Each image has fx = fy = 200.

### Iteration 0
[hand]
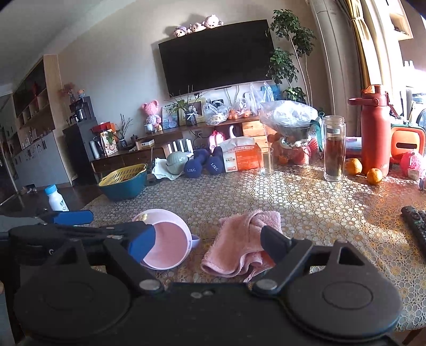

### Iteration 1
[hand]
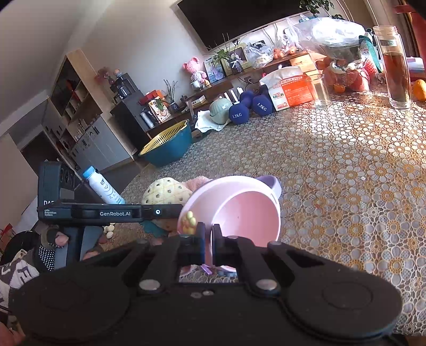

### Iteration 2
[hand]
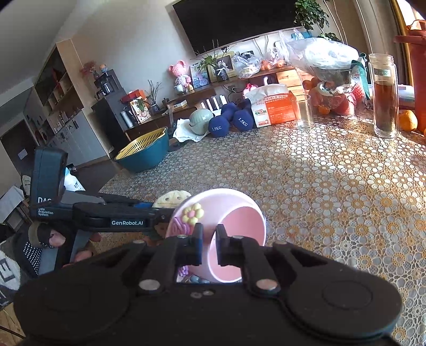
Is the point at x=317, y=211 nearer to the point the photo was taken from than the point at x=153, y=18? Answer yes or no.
Yes.
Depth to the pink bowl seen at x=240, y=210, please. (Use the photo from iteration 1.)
~6.6 in.
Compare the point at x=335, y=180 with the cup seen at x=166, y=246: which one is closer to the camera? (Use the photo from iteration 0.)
The cup seen at x=166, y=246.
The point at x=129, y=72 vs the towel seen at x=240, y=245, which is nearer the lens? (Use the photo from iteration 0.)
The towel seen at x=240, y=245.
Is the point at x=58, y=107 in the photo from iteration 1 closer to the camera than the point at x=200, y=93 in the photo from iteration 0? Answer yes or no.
No.
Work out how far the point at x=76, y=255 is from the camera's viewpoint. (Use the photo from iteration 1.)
~7.7 in.
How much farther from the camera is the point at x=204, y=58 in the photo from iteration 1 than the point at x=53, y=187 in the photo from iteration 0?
57.1 in.
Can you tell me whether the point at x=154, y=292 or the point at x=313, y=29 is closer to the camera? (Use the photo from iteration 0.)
The point at x=154, y=292.
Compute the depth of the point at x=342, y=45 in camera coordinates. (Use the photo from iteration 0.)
~43.0 in.
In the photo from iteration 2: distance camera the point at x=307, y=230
~9.1 in.
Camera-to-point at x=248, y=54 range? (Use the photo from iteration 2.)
~59.2 in.
